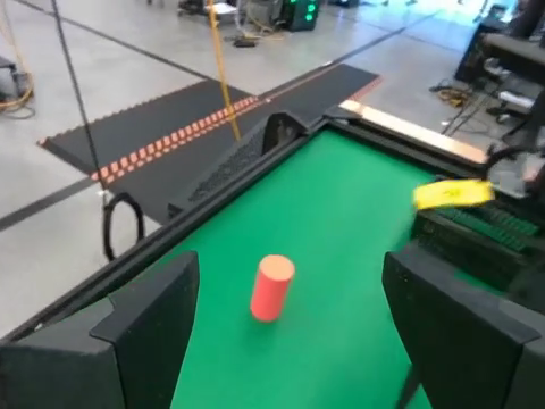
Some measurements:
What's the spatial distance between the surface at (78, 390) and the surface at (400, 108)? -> 328.2 centimeters
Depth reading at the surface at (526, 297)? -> 21.6 centimeters
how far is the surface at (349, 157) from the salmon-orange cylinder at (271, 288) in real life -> 35.4 centimeters
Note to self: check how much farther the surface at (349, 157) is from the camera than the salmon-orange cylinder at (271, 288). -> 29.5 centimeters
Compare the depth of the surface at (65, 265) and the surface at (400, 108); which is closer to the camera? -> the surface at (65, 265)
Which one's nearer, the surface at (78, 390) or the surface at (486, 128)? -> the surface at (78, 390)
